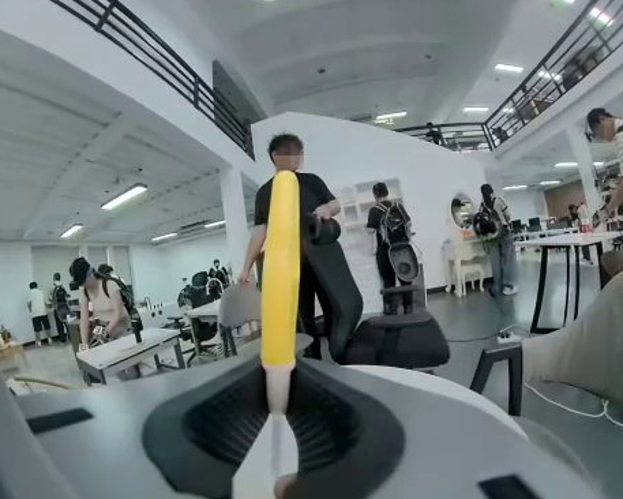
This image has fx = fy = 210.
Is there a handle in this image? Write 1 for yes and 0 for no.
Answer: 1
